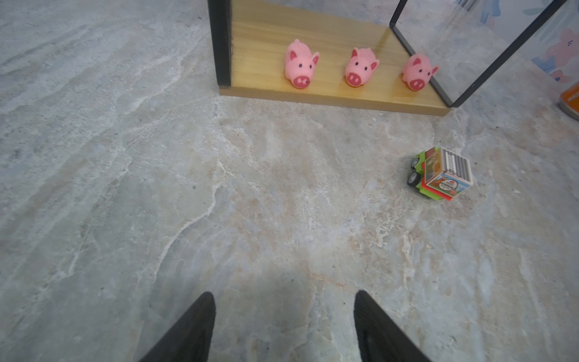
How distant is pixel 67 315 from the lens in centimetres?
10.7

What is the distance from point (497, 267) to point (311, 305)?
6.65 inches

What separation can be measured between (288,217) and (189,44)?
228mm

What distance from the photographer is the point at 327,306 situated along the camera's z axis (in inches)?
5.21

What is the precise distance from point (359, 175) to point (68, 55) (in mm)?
299

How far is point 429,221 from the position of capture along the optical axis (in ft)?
0.59

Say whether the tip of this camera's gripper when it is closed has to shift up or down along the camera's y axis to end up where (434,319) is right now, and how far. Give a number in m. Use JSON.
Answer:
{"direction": "down", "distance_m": 0.037}

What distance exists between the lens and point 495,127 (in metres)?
0.28

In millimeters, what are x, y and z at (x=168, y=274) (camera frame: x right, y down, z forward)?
(-72, 51, 125)

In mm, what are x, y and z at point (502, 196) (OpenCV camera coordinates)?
(233, 12, 217)

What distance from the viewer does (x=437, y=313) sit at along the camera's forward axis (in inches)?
5.67

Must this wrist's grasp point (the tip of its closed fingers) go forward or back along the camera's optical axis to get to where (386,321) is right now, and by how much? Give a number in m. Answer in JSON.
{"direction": "back", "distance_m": 0.021}

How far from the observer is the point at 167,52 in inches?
8.90

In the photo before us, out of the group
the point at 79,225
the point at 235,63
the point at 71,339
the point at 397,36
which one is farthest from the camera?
the point at 397,36

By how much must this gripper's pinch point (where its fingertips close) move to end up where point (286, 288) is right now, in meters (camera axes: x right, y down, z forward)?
(0.001, 0.013, 0.039)

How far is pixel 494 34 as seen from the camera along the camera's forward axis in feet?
1.62

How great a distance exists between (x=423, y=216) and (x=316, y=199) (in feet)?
0.33

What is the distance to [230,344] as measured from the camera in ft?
0.37

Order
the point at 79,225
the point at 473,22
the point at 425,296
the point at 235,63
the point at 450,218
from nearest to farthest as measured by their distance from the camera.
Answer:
the point at 79,225
the point at 425,296
the point at 450,218
the point at 235,63
the point at 473,22

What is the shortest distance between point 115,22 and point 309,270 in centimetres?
32.6

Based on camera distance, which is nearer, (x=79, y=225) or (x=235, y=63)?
(x=79, y=225)

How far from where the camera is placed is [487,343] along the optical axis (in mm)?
141

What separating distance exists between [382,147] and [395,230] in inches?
3.48

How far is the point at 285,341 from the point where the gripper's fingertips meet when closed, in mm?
43

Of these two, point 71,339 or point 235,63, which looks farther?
point 235,63

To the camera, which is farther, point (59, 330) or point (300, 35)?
point (300, 35)

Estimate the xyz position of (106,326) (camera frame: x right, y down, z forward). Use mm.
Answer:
(-95, 70, 108)
